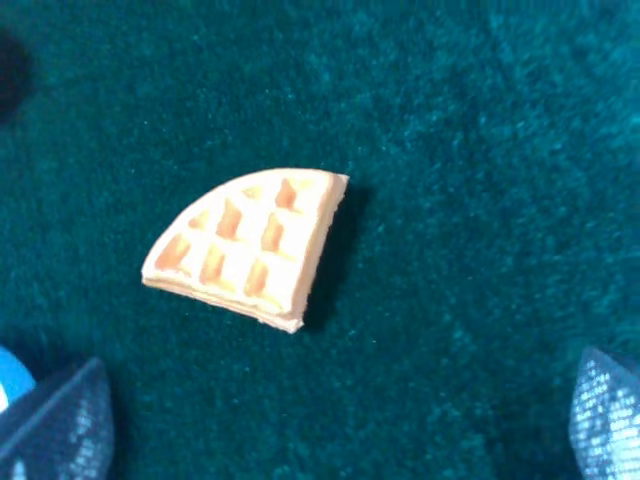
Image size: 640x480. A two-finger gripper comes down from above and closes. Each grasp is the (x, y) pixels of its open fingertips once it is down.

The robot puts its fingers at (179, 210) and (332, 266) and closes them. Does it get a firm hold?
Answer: Yes

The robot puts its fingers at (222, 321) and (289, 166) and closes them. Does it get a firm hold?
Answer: Yes

